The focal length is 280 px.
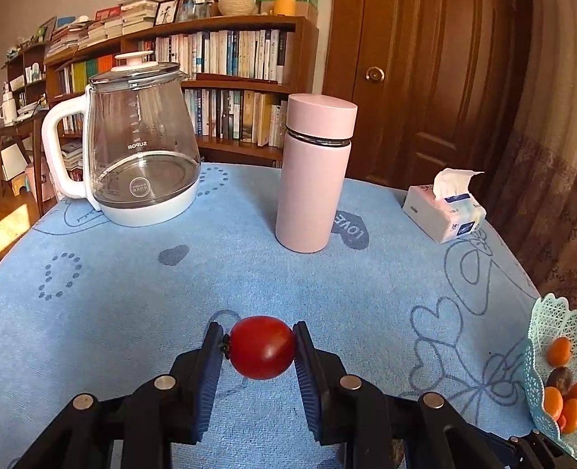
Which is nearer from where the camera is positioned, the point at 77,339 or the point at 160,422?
the point at 160,422

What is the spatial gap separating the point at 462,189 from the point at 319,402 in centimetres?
44.6

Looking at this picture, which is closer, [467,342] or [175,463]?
[175,463]

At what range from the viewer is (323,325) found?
0.768 ft

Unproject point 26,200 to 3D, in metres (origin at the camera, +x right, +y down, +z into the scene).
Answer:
(-2.247, -0.373, 1.606)

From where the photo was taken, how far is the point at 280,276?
0.273 m

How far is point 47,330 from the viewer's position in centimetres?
16.6

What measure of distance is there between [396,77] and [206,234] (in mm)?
1042

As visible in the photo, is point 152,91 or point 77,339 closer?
point 77,339

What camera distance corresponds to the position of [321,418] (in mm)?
65

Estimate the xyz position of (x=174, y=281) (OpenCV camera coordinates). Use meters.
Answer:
(-0.108, 0.043, 0.246)

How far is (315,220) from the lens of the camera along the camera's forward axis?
0.292m

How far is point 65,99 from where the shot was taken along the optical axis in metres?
1.162

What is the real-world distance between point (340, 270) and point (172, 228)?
0.650 ft

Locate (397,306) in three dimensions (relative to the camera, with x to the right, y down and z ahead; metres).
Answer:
(0.112, 0.071, 0.262)

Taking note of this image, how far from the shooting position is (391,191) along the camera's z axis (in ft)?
1.536

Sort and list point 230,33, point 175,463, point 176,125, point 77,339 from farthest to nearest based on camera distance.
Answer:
point 230,33 → point 176,125 → point 77,339 → point 175,463

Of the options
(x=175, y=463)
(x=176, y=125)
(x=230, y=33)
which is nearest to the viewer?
(x=175, y=463)

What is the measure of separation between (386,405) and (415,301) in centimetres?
23.1

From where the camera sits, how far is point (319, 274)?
0.285 meters

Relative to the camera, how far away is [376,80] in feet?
3.175

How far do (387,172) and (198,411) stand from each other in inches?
48.38

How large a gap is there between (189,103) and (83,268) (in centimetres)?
105.9
